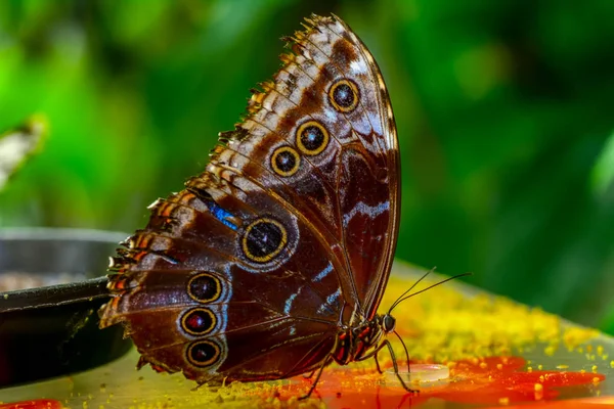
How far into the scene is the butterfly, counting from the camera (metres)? 0.235
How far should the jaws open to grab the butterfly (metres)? 0.048
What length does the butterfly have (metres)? 0.073
